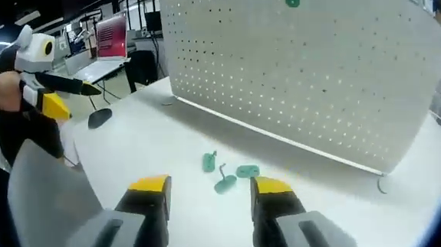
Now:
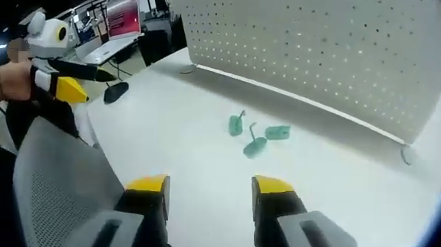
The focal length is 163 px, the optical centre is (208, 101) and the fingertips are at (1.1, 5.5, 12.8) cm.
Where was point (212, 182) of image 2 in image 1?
[184, 214]
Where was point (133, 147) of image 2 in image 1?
[113, 175]
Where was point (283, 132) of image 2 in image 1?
[254, 171]
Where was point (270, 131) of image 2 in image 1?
[241, 169]
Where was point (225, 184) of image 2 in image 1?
[196, 216]
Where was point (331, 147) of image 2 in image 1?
[302, 184]
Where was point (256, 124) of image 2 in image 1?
[226, 165]
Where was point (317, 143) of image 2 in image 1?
[286, 180]
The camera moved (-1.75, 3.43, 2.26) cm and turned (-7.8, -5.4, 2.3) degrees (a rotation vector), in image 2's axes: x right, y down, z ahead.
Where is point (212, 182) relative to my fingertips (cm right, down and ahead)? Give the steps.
Match in image 1: (184, 214)
Lens distortion: too large to triangulate
Depth ~ 22.6 cm
Right of the camera ~ 0.5 cm
Down from the camera ~ 12.3 cm
Offset = (right, down, depth) - fingertips = (0.5, 12.3, 22.6) - (1.1, 5.5, 12.8) = (-0.6, 6.8, 9.8) cm
Would the fingertips close on that exact spot? no
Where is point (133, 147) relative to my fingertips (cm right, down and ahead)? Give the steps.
Match in image 1: (113, 175)
Lens distortion: too large to triangulate
Depth ~ 30.1 cm
Right of the camera ~ -15.6 cm
Down from the camera ~ 9.4 cm
Offset = (right, down, depth) - fingertips = (-15.6, 9.4, 30.1) - (1.1, 5.5, 12.8) = (-16.7, 3.9, 17.3) cm
Would the fingertips close on that exact spot? no
